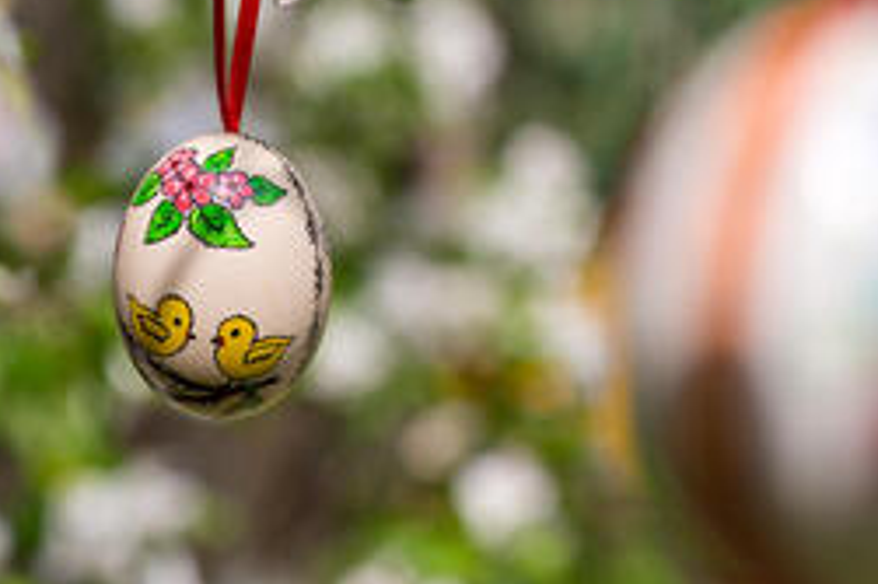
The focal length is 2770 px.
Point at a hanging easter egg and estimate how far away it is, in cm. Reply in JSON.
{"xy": [222, 274], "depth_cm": 54.0}
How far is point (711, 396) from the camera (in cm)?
49.9
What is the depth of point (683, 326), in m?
0.51
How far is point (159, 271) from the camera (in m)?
0.55
